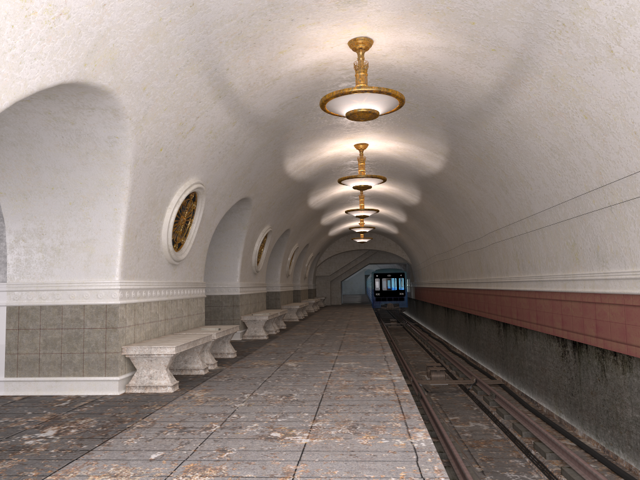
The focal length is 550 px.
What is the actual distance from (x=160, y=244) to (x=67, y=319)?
1572 millimetres

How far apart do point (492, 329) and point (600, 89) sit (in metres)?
8.64

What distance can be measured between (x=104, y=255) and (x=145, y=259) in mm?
735

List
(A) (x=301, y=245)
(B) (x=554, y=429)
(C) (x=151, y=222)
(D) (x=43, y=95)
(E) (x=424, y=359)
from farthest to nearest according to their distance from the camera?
(A) (x=301, y=245), (E) (x=424, y=359), (B) (x=554, y=429), (C) (x=151, y=222), (D) (x=43, y=95)

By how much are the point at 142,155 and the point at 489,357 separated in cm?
1029

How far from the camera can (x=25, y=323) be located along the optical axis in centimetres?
612

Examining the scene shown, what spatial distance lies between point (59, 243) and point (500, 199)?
24.0 ft

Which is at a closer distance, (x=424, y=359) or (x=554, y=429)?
(x=554, y=429)

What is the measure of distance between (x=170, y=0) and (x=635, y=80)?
4.00 m

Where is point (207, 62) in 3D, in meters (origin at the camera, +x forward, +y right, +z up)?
(5.74, -1.17, 1.84)

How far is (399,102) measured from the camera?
6.45 m

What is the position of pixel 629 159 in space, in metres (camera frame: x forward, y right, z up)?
(5.51, 3.08, 0.80)

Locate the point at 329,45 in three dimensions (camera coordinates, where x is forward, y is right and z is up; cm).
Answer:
(658, 11, 231)

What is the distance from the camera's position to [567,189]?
7.18 m

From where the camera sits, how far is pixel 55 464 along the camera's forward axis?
3.62m

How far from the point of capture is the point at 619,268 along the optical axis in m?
6.30

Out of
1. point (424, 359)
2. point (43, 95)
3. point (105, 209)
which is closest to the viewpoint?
point (43, 95)

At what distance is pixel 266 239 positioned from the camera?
14.1 metres

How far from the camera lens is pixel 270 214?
518 inches

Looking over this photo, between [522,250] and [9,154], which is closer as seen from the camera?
[9,154]

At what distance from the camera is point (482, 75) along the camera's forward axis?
6722 mm

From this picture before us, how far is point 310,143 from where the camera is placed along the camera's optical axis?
1047 centimetres

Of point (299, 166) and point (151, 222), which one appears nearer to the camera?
point (151, 222)
